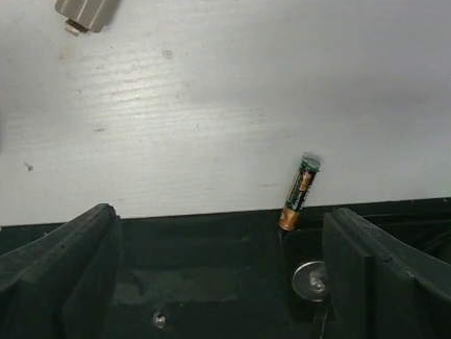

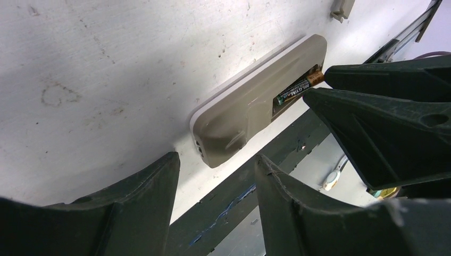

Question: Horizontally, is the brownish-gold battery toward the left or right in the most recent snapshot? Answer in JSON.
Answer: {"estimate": "right"}

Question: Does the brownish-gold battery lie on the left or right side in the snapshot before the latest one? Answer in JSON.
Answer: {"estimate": "right"}

